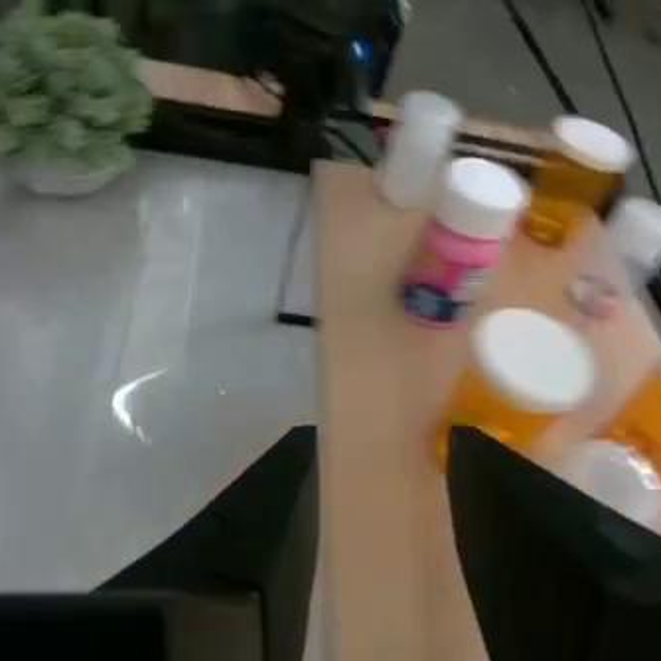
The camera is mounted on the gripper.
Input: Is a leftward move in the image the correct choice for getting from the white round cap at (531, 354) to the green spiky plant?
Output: Yes.
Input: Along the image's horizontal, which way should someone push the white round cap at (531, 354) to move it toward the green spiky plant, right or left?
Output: Left.
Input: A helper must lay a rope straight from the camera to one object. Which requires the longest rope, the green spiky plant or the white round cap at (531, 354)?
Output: The green spiky plant.
